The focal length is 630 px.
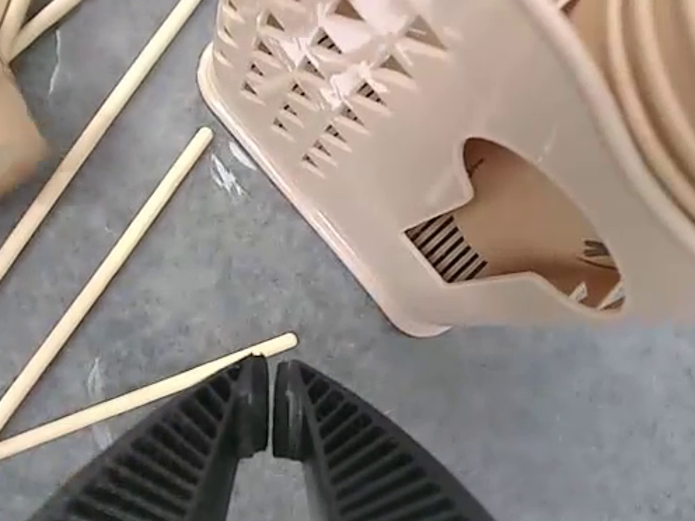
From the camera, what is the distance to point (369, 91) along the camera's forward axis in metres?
0.152

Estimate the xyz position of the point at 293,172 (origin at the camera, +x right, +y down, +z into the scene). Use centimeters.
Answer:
(-2.0, -3.2, 23.4)

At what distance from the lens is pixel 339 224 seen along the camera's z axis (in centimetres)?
23.8

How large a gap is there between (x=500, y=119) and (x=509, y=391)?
0.556ft

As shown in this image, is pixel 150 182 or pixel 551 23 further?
pixel 150 182

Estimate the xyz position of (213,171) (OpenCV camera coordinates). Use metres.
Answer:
(-0.052, -0.034, 0.242)

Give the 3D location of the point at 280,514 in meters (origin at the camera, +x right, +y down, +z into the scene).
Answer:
(-0.025, 0.094, 0.232)

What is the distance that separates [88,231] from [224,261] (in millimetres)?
50

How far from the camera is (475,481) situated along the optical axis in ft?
0.839

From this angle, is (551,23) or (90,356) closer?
(551,23)

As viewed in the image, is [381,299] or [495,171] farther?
[381,299]

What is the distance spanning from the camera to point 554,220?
14.4cm

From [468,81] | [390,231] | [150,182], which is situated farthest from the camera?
[150,182]

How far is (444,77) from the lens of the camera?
0.127 meters

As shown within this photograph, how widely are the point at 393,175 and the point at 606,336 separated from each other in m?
0.159

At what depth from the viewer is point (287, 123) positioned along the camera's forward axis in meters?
0.205

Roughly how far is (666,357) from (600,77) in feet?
0.744

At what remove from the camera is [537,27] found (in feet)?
0.329

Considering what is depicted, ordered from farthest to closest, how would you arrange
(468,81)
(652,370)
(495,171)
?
(652,370) > (495,171) > (468,81)

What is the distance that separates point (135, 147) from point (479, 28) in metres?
0.162

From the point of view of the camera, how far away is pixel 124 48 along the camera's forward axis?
23.9 cm

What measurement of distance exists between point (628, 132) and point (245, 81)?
5.31 inches

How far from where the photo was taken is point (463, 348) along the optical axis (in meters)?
0.262
